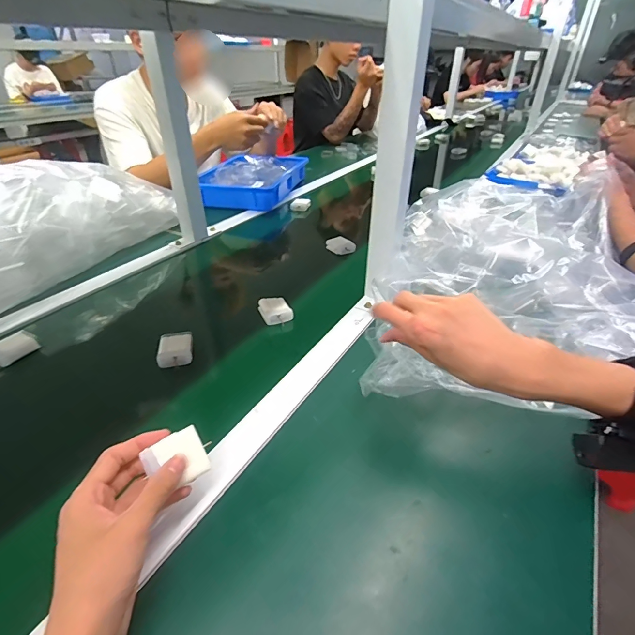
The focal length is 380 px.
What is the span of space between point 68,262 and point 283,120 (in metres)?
0.647

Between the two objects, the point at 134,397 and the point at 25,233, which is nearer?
the point at 25,233

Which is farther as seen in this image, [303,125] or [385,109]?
[303,125]

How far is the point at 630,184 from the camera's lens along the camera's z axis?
0.939m

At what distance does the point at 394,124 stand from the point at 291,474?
17.07 inches

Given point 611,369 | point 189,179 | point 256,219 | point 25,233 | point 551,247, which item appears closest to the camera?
point 611,369

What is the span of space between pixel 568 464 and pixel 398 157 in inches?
15.92

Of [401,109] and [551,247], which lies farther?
[551,247]

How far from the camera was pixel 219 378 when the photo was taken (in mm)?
1174

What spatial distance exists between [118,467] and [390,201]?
45.9cm

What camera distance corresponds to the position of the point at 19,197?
2.075 feet

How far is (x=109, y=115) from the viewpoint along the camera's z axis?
1.003 metres

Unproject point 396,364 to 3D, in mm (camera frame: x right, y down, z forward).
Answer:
(94, 56, 453)

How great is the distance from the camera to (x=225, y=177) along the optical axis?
106.7 centimetres

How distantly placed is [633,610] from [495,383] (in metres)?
0.998

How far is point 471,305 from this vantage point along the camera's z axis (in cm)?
36.2

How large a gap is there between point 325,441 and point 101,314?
0.565 meters

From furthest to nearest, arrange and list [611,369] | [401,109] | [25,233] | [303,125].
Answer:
1. [303,125]
2. [25,233]
3. [401,109]
4. [611,369]

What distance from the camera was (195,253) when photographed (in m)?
0.845

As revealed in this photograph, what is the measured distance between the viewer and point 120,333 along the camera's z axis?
1039 millimetres

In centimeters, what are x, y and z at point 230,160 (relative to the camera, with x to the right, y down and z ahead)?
(-26.2, -46.9, 114.1)

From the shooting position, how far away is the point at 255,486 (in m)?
0.360

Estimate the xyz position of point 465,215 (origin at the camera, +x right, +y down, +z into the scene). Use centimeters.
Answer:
(27.2, -18.8, 70.0)
